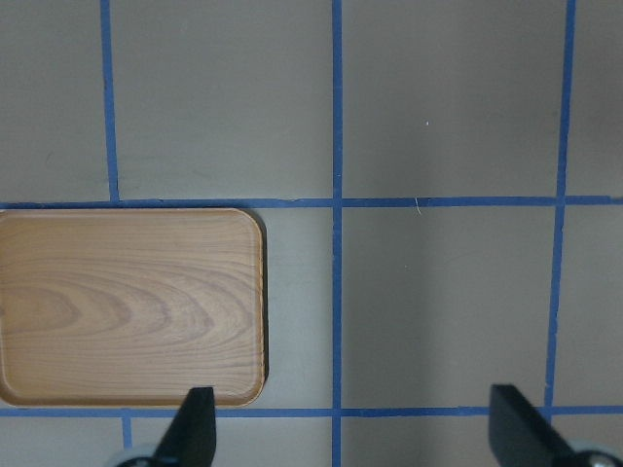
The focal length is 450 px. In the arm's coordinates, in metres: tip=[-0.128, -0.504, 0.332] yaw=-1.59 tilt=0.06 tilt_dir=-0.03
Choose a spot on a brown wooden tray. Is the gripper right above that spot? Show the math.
Brown wooden tray: pixel (127, 303)
Where the gripper would land: (327, 269)
Offset right in the picture ≈ -0.224 m
Offset up in the picture ≈ -0.034 m
Picture right, in the arm's axes = (cos(yaw), sin(yaw)) = (cos(-1.59), sin(-1.59)) = (-0.019, -1.000)
Picture up, in the arm's axes = (-sin(yaw), cos(yaw)) = (1.000, -0.019)
Move = offset right × picture right + offset up × picture up = -0.224 × (-0.019, -1.000) + (-0.034) × (1.000, -0.019) = (-0.030, 0.225) m
Target = tip + move = (-0.128, -0.504) + (-0.030, 0.225) = (-0.158, -0.279) m
Distance to move = √((-0.030)² + 0.225²) = 0.227 m
Lined up (within 0.02 m)? 0.227 ≥ 0.02, so no
